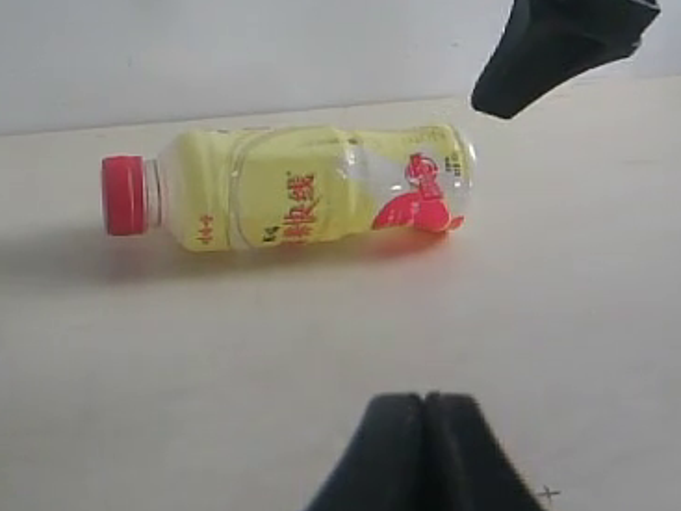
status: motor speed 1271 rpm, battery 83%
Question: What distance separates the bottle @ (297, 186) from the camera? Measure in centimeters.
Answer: 47.7 centimetres, roughly.

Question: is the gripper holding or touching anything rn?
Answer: The gripper doesn't appear to be holding anything.

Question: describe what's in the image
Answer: A plastic bottle with a yellow label and red cap lies on its side on a pale surface, with dark gripper parts at the top right and bottom of the view.

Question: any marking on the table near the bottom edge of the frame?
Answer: Yes, there's a small dark cross mark on the surface.

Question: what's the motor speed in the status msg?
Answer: The motor speed is 1271 rpm.

